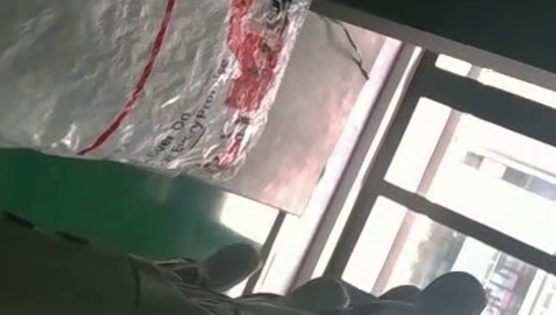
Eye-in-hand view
What is the distance between the camera and the spot at 301,156? Use m.

around 0.67 metres

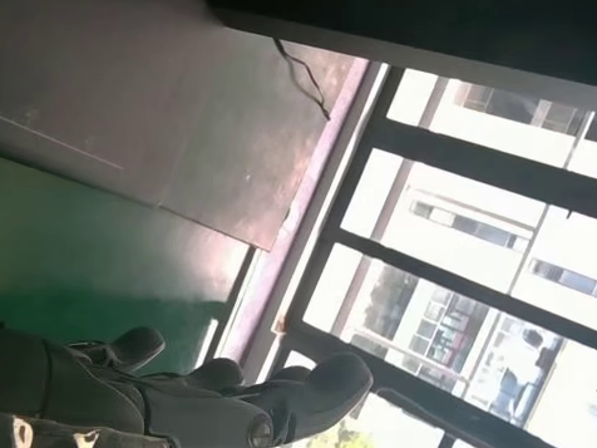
What is the distance between the camera and the spot at 49,84? Use m.

around 0.28 metres

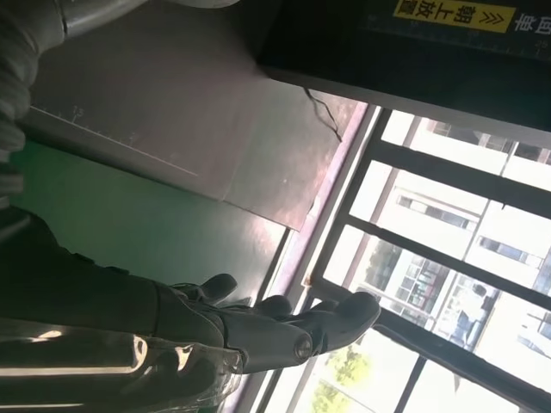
What is the distance between the camera and the spot at 512,289? Use m.

around 2.58 metres

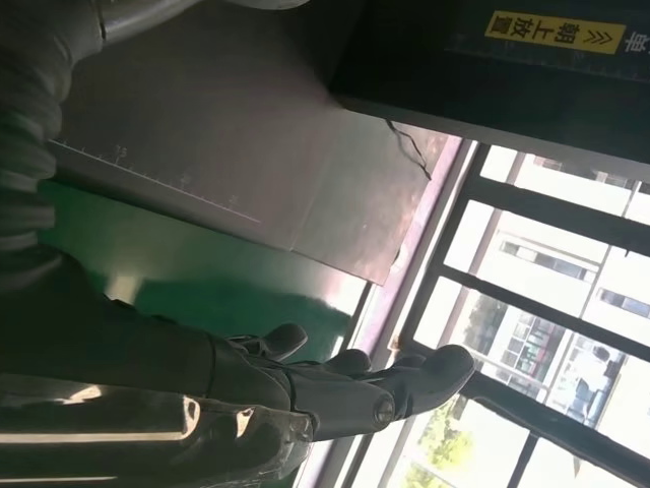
What is the distance between the camera and the spot at 594,376? Use m.

around 2.50 metres

